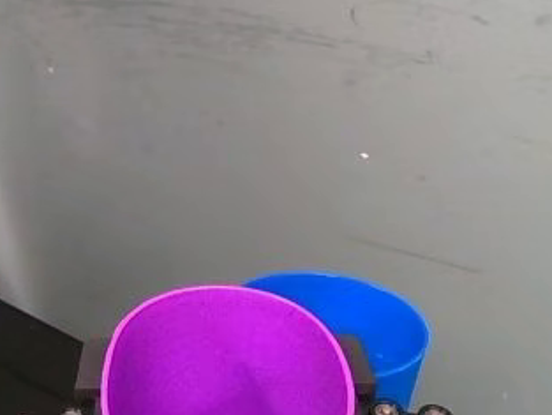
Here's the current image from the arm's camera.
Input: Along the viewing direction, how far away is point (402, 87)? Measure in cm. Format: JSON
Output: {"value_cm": 60.1}
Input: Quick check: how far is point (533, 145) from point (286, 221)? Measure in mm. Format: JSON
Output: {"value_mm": 255}
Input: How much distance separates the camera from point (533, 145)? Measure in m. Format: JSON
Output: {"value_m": 0.572}
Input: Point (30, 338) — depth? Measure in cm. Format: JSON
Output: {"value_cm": 48.5}
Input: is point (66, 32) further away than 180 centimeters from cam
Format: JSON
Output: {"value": false}
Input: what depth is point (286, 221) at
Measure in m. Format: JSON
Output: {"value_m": 0.731}
